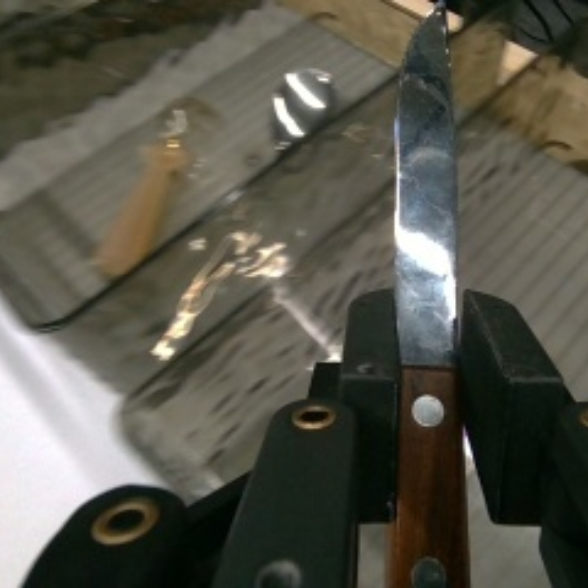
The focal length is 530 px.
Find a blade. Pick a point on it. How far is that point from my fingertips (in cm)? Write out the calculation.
Where the fingertips would meet: at (416, 325), depth ≈ 11.2 cm
Blade: at (427, 175), depth ≈ 10.2 cm
Ahead = object depth − fingertip depth = 10.2 − 11.2 = -1.0 cm
Right of the fingertips ≈ 0.1 cm
Down from the fingertips ≈ -2.9 cm
Total distance = √(ahead² + right² + down²) = √((-1.0)² + 0.1² + (-2.9)²) = 3.1 cm
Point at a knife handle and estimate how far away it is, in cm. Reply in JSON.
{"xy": [427, 550], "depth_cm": 7.8}
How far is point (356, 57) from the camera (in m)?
0.34
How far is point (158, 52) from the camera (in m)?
0.33
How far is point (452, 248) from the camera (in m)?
0.10
